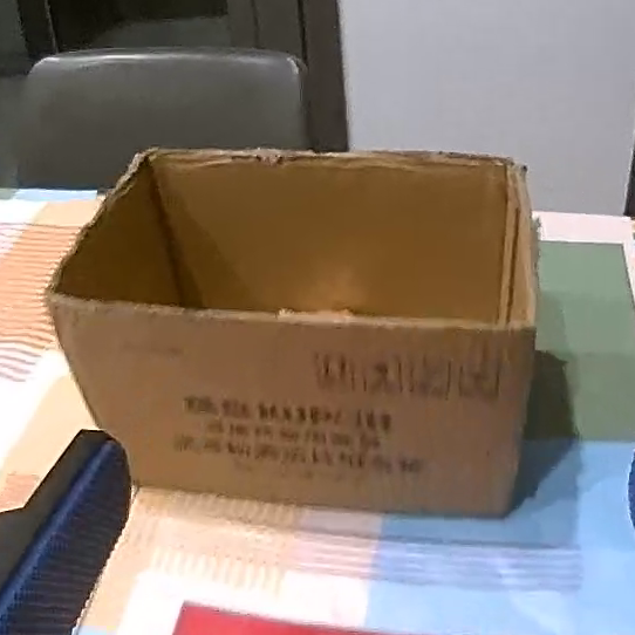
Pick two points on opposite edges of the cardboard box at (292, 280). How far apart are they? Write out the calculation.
Physical size ~ 20.2 cm
Opposite edges: (284, 500), (298, 154)
Size in the image = sqrt((298 - 284)**2 + (500 - 154)**2) = 346 px
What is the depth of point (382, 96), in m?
1.445
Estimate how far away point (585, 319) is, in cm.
51.9
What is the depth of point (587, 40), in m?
1.310
